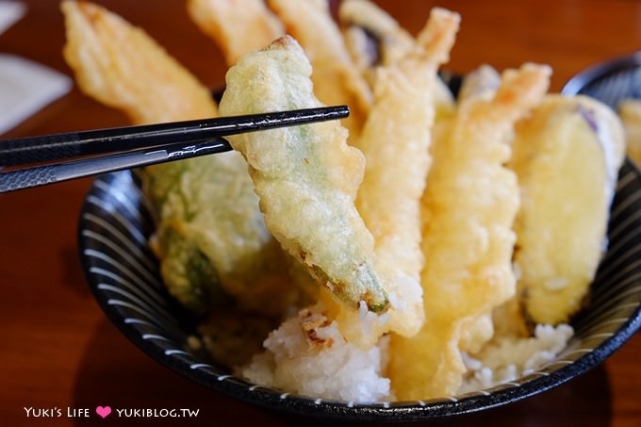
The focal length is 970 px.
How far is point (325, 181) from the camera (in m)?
0.30
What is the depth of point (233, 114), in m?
0.30
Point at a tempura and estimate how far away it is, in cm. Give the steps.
Pixel: (304, 176)
Edge pixels: (254, 54), (369, 310)
Span in pixels = √((369 − 254)² + (310 − 54)²) = 281 px
Actual span ≈ 8.7 cm
Distance = focal length × actual span / span in pixels = 970 × 8.7 / 281 = 30.0 cm
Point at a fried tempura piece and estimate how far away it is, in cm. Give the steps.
Pixel: (465, 234)
Edge pixels: (422, 398), (510, 73)
Span in pixels = √((510 − 422)² + (398 − 73)²) = 337 px
Actual span ≈ 12.5 cm
Distance = focal length × actual span / span in pixels = 970 × 12.5 / 337 = 36.0 cm
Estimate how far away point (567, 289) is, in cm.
37.5
